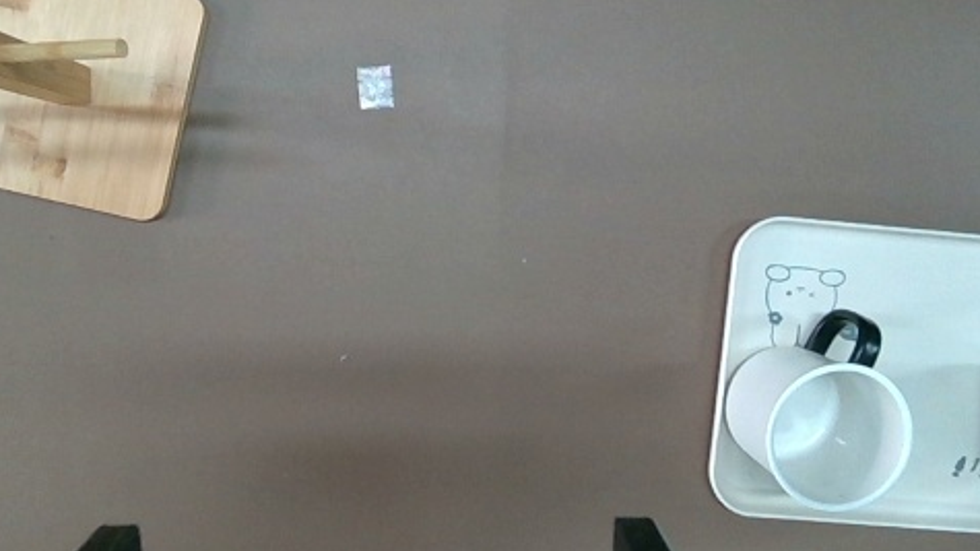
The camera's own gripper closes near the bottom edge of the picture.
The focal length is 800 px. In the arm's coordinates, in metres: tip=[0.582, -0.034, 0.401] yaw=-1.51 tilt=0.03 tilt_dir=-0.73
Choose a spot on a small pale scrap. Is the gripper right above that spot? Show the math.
Small pale scrap: pixel (374, 79)
Spot straight below the gripper: (408, 287)
Offset right in the picture ≈ -0.021 m
Offset up in the picture ≈ 0.148 m
Picture right, in the arm's axes = (cos(yaw), sin(yaw)) = (cos(-1.51), sin(-1.51)) = (0.061, -0.998)
Picture up, in the arm's axes = (-sin(yaw), cos(yaw)) = (0.998, 0.061)
Move = offset right × picture right + offset up × picture up = -0.021 × (0.061, -0.998) + 0.148 × (0.998, 0.061) = (0.146, 0.030) m
New position = tip + move = (0.582, -0.034) + (0.146, 0.030) = (0.728, -0.004) m
Distance to move = √(0.146² + 0.030²) = 0.149 m
Lined up (within 0.02 m)? 0.149 ≥ 0.02, so no
